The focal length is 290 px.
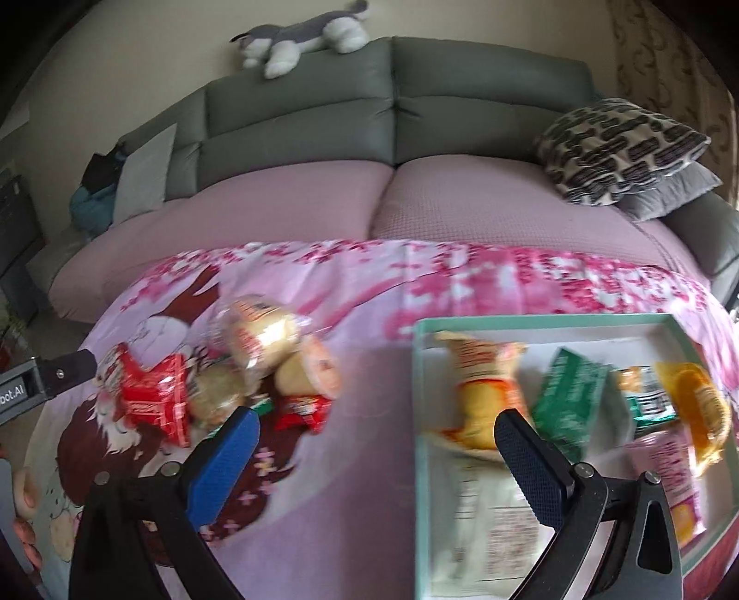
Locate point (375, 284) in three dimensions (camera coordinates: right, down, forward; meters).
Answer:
(0.001, -0.041, 0.280)

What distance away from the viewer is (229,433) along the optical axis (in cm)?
8.4

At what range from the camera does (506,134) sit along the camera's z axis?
64.4 cm

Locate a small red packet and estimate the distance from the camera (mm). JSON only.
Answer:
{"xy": [302, 411], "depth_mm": 176}

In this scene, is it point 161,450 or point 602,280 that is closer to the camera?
point 161,450

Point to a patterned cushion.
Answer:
(614, 147)

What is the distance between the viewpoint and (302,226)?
43.4cm

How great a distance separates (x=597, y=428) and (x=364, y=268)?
0.265 m

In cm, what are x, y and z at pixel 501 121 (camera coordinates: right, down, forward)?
(38.9, -62.7, 63.9)

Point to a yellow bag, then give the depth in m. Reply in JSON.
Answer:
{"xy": [485, 397], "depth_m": 0.137}

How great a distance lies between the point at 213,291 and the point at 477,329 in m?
0.284

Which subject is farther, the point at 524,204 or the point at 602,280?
the point at 524,204

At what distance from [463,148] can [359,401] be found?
2.701 feet

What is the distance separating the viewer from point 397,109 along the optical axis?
725 millimetres

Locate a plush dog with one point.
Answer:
(300, 37)

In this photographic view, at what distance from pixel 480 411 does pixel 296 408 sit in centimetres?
11.5

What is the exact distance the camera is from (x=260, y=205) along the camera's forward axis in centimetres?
52.4

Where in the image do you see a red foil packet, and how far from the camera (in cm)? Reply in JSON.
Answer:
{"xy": [148, 397], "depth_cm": 15.6}

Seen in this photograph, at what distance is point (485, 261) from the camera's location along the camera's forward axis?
0.294 meters

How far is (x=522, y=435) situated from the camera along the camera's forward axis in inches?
3.23

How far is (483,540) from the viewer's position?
0.093 metres

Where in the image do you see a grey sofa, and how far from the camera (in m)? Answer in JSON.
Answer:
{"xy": [392, 111], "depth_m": 0.733}

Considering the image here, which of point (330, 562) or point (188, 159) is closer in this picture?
point (330, 562)
